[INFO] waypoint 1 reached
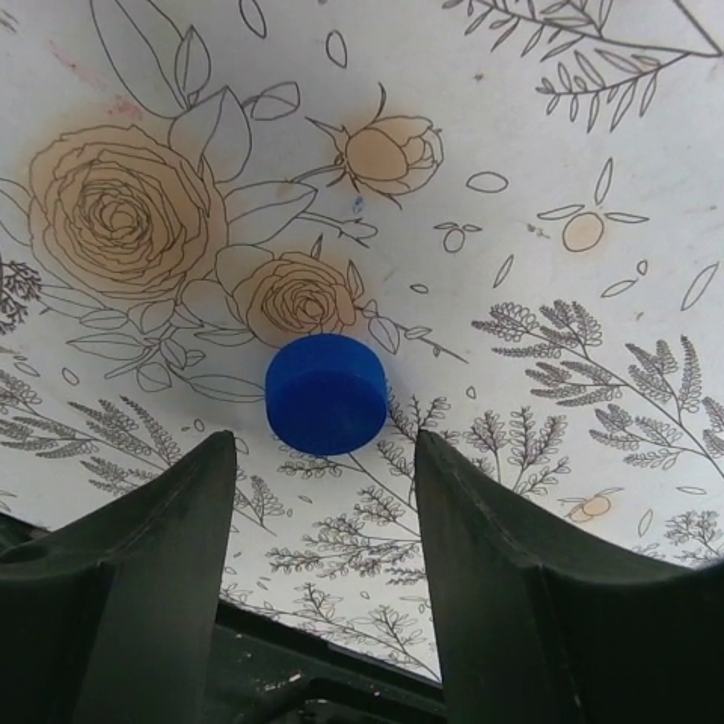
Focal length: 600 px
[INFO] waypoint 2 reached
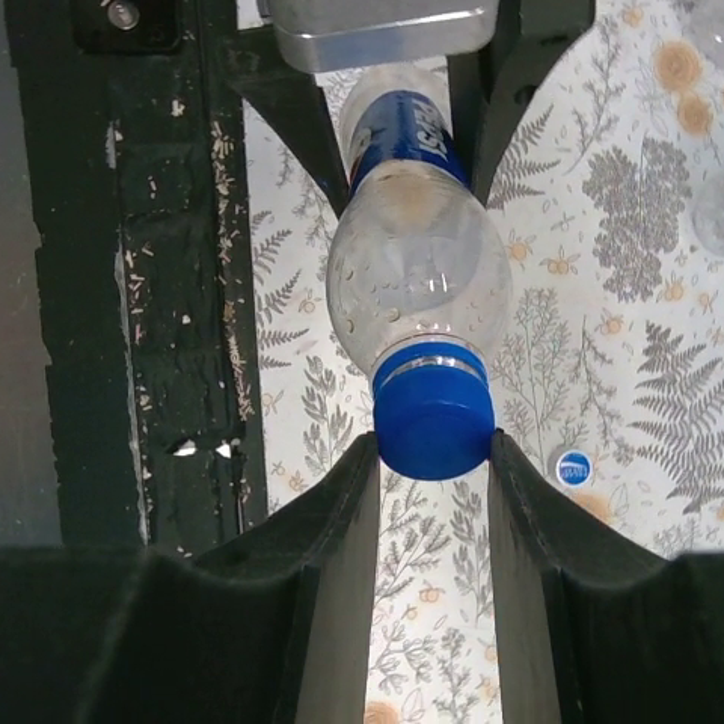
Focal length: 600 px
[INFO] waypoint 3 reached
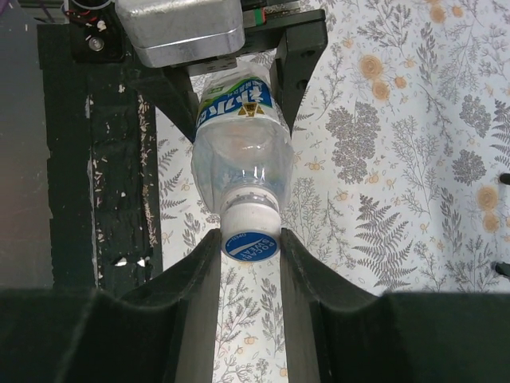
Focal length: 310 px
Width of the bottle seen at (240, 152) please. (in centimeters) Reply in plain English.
6.0 cm, roughly.
